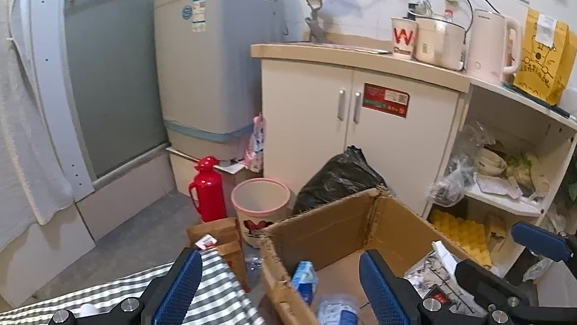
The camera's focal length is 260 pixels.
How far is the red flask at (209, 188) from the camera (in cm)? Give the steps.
True span ≈ 14.9 cm
Edges: (188, 191), (223, 187)
Apparent span = √((223 − 188)² + (191 − 187)²) = 35 px
Distance from the camera = focal length × true span ÷ apparent span = 260 × 14.9 ÷ 35 = 110.7 cm
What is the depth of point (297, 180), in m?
1.075
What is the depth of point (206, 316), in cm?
32.4
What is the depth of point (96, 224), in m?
1.062
